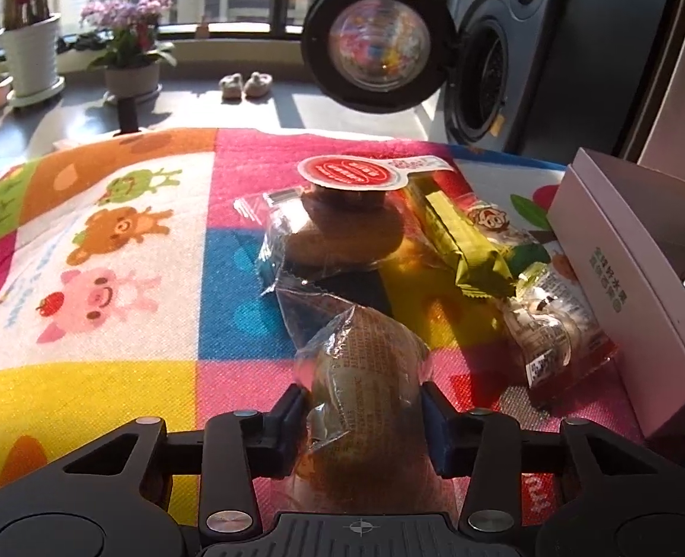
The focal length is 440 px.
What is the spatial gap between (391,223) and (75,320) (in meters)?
0.174

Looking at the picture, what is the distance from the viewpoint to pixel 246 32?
194.1cm

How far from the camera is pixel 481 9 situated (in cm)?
106.0

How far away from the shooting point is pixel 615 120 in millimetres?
600

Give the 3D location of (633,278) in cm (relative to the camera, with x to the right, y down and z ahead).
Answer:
(16.1, -0.1, 21.0)

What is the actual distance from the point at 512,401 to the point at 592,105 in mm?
697

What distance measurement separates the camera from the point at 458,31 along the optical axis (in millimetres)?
1272

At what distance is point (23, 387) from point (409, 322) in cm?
19.7

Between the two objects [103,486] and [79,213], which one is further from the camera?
[79,213]

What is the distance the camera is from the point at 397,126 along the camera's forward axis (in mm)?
1642

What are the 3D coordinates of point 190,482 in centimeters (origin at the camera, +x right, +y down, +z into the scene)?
(-5.7, 7.5, 14.6)

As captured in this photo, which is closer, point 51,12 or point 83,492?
point 83,492

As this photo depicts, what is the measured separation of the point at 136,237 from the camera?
0.808 feet

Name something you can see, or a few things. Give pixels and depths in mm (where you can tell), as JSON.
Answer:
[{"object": "open pale cardboard box", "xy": [625, 274], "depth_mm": 217}, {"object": "clear snack bag", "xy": [554, 327]}, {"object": "colourful cartoon mat", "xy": [121, 262], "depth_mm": 231}, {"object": "red-lidded cup", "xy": [353, 173], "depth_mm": 236}, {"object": "yellow-green packet", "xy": [465, 238], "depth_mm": 221}]

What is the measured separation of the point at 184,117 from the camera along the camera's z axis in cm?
163.9

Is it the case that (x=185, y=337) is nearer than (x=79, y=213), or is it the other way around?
(x=185, y=337)

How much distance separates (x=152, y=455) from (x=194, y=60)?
228.1 cm

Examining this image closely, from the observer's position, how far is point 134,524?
56mm
